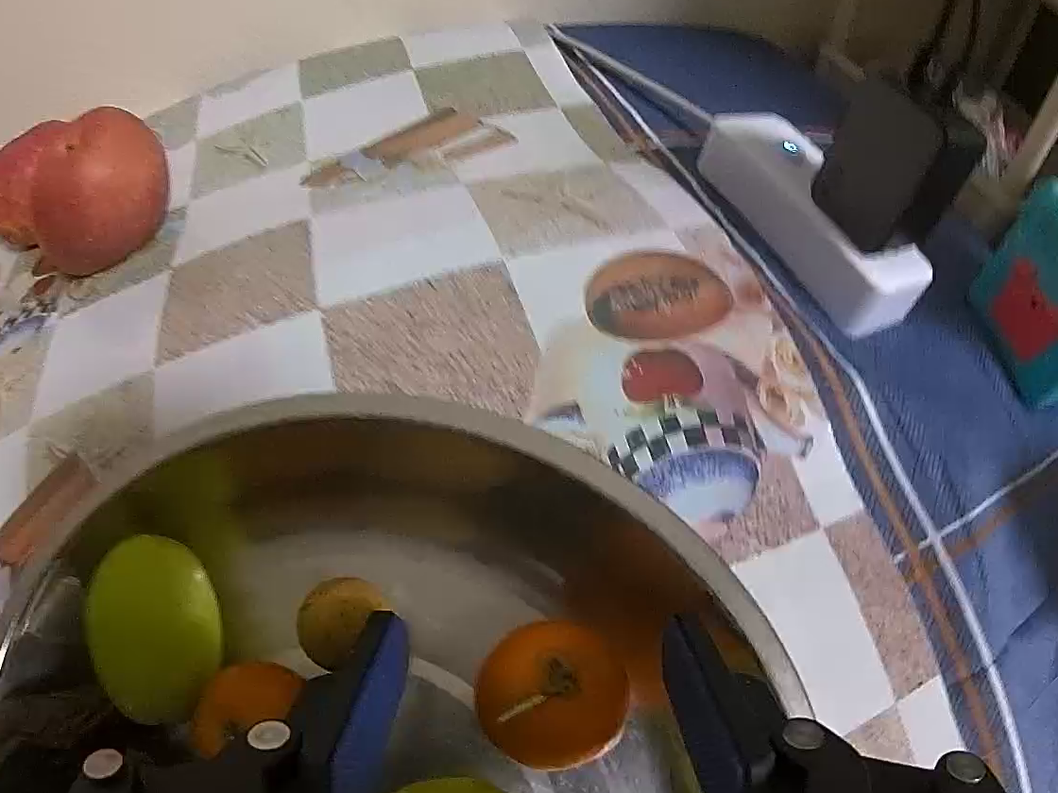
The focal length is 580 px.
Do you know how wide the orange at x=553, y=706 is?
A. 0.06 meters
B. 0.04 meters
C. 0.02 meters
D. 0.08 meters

B.

